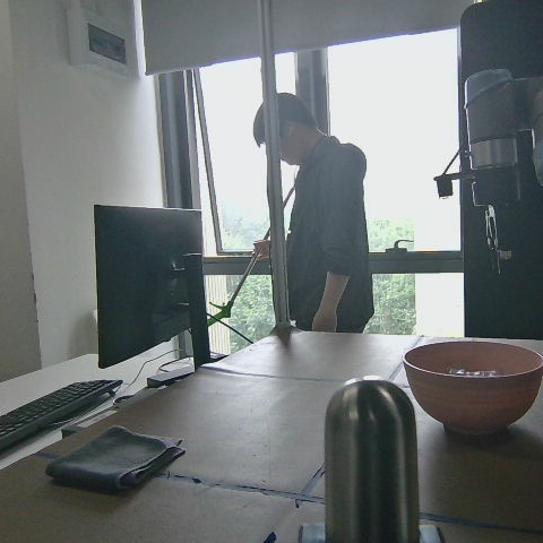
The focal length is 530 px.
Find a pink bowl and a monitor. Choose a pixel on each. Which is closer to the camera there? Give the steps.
Pink bowl: at (475, 385), depth ≈ 66.6 cm
Monitor: at (148, 248), depth ≈ 119.1 cm
Comparison: 66.6 < 119.1
Closer: pink bowl
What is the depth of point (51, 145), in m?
2.326
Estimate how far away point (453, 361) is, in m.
0.850
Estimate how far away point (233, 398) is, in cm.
91.9
